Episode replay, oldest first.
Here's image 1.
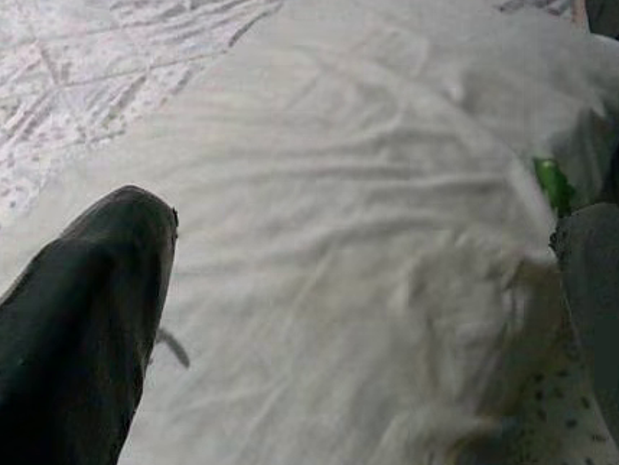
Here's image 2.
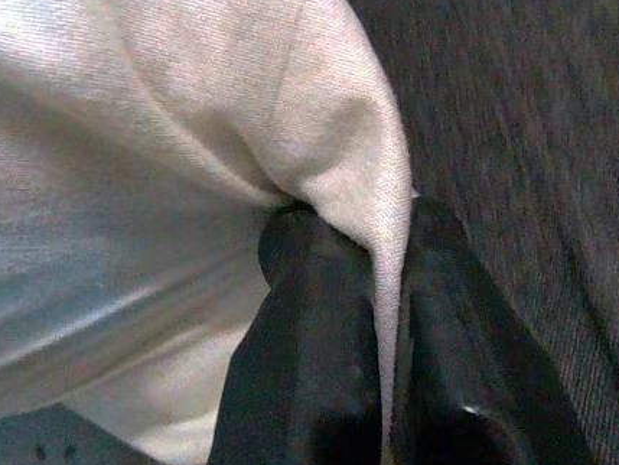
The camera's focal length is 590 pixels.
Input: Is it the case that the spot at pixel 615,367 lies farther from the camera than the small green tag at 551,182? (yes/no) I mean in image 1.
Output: no
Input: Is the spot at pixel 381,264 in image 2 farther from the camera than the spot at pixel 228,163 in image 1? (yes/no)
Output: no
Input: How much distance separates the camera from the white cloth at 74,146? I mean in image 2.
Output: 7.7 centimeters
